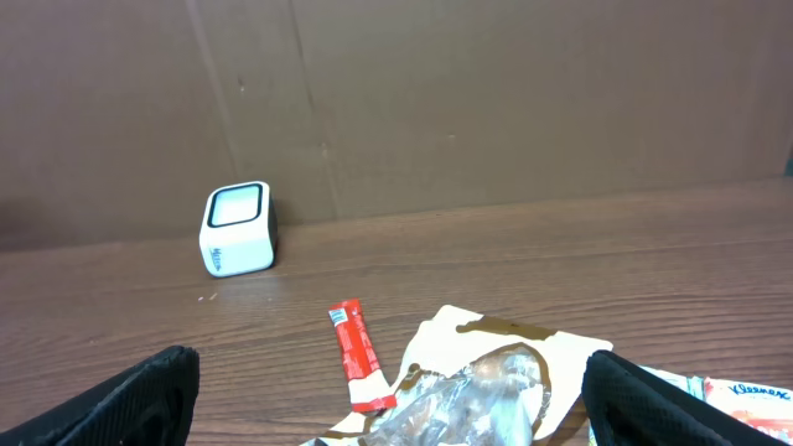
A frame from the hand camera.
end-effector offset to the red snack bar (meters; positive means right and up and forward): [-0.019, -0.177, 0.156]
